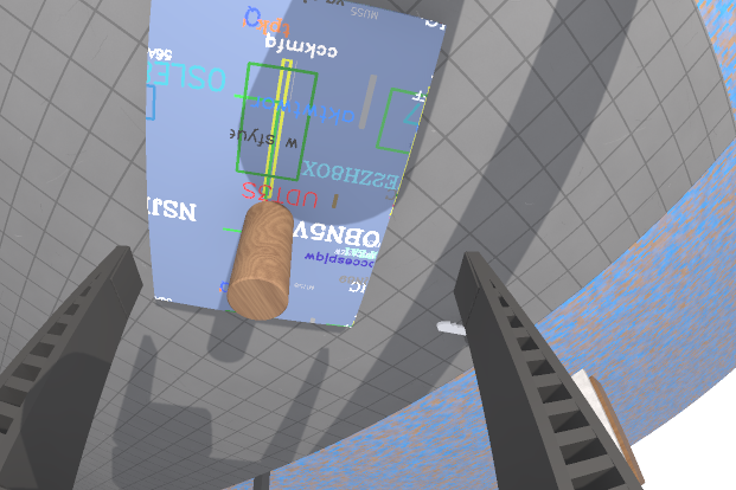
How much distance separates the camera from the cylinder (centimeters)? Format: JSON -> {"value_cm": 15.7}
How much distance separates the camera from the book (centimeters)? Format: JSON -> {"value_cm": 18.0}
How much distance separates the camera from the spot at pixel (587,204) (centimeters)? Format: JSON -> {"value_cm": 21.0}
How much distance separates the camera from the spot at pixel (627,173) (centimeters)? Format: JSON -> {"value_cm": 19.9}
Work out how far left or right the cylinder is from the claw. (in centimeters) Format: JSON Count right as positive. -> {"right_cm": -1.4}
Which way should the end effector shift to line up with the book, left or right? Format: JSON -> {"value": "left"}
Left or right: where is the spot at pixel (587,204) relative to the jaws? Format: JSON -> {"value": "right"}
